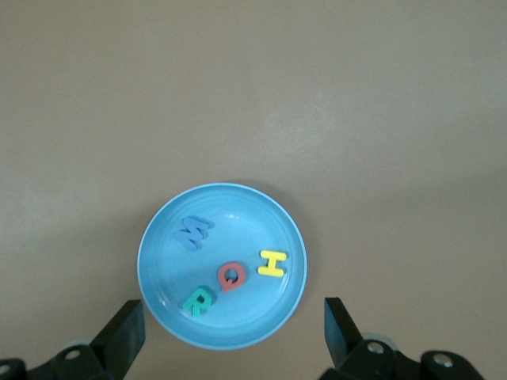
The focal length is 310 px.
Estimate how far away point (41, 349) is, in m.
0.384
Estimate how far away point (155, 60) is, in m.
0.369
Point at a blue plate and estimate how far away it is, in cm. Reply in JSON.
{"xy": [217, 225], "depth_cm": 37.4}
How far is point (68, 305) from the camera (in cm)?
38.2
